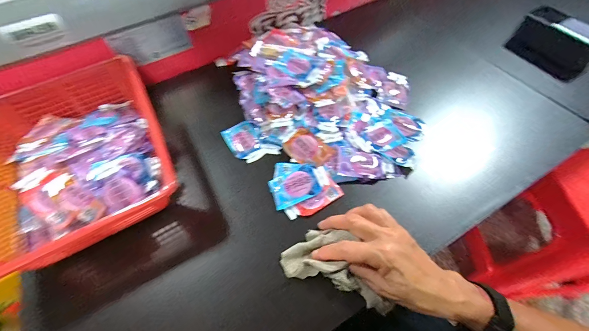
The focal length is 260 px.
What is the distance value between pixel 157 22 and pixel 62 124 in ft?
0.76

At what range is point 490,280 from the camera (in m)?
0.89

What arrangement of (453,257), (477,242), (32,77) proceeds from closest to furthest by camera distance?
(32,77) → (477,242) → (453,257)

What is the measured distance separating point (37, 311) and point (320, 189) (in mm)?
356

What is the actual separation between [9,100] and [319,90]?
471 millimetres

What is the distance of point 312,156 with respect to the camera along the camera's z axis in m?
0.38

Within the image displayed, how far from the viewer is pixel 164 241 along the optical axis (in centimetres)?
34.6

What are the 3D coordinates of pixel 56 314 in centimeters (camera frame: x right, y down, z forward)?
(-27.0, 16.9, 29.3)

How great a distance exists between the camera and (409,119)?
0.42m

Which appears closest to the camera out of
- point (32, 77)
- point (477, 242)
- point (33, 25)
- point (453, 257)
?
point (33, 25)

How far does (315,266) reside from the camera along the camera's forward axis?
291 mm

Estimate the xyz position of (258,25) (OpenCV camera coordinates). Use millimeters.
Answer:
(-72, -280, 518)

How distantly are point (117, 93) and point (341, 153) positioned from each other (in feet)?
1.34

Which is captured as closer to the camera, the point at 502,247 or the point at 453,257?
the point at 453,257

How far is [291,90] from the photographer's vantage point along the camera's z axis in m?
0.41

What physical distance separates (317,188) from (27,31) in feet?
1.45

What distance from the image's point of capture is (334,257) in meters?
0.29

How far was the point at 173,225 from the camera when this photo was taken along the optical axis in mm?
351

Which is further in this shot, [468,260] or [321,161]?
[468,260]

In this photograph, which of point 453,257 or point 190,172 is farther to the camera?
point 453,257

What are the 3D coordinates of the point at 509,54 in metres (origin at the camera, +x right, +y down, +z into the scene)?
(0.424, -0.218, 0.510)

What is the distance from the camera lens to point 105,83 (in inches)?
17.54

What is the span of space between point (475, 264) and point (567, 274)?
8.99 inches
